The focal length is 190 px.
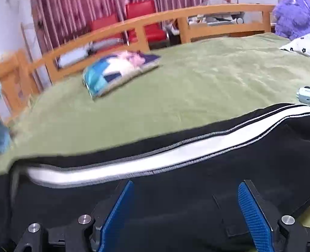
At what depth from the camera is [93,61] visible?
115.3 centimetres

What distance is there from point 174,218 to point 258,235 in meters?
0.16

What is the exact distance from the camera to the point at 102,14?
2.07m

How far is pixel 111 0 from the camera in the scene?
1.99 m

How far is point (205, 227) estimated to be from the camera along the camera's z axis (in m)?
0.19

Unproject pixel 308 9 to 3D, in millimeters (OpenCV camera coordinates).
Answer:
(919, -776, 699)

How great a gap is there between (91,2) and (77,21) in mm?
303

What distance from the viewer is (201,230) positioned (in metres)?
0.19

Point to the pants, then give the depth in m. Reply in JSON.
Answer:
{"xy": [183, 200], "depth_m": 0.254}

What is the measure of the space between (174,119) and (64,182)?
30.5cm

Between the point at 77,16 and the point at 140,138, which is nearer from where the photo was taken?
the point at 140,138

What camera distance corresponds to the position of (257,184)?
22.6 cm

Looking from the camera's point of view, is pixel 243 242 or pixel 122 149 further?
pixel 122 149

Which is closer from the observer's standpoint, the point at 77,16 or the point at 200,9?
the point at 200,9

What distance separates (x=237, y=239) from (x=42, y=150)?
1.934 feet

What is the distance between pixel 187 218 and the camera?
20.9 centimetres

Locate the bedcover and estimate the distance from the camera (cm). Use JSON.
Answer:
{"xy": [228, 79], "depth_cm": 58.9}

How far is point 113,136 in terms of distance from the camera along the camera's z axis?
476 millimetres

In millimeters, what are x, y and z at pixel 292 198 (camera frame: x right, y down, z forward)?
(167, 90, 171)
